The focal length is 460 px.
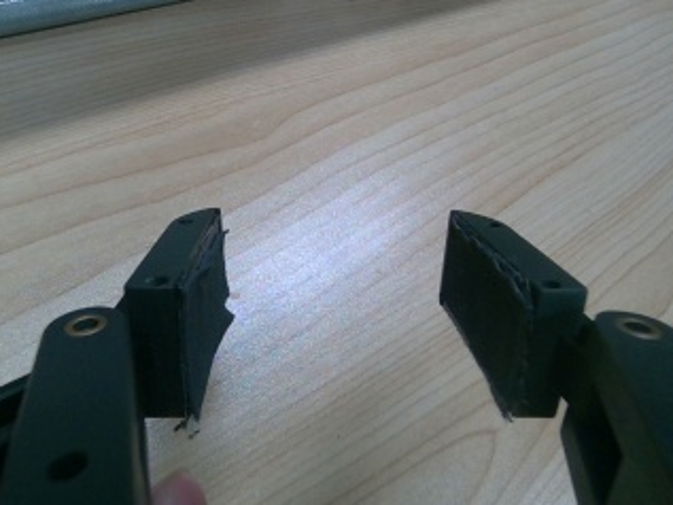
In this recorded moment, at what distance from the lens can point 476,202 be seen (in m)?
0.18

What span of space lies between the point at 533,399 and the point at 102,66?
168 mm

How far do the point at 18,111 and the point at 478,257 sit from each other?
146 mm

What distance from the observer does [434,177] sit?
0.18 meters

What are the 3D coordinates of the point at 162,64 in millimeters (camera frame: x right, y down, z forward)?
(-65, -70, 167)

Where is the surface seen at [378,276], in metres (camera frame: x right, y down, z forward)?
(0.014, 0.008, 0.151)

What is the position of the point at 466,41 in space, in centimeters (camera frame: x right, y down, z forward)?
(6.4, -10.5, 23.3)

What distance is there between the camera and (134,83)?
6.24 inches

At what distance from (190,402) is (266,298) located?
0.188ft

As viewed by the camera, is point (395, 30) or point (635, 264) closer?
point (635, 264)

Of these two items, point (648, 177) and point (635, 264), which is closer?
point (635, 264)

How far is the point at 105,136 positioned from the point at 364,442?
12.4 cm

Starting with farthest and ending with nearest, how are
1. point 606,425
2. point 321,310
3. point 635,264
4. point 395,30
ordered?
point 395,30
point 635,264
point 321,310
point 606,425

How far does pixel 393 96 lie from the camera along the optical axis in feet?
0.65

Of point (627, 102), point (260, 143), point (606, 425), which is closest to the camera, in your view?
point (606, 425)

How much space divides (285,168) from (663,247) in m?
0.16

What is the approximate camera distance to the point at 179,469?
108 millimetres

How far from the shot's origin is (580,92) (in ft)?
0.79

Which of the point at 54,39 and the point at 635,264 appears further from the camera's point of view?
the point at 635,264

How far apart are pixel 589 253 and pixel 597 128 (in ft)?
0.26

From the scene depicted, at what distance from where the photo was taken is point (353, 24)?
21.2 cm

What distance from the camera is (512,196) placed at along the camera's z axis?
0.19 meters

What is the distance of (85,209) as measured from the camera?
0.13 metres
